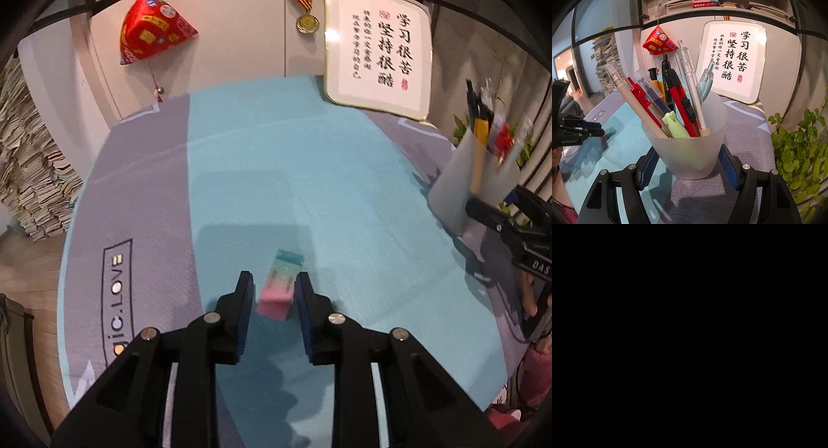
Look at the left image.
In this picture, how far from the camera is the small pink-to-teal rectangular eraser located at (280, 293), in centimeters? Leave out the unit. 13.1
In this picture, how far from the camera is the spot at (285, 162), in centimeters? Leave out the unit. 20.7
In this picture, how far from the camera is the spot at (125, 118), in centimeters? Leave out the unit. 29.6
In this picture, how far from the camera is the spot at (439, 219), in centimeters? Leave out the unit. 17.0
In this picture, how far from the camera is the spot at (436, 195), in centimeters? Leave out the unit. 16.7
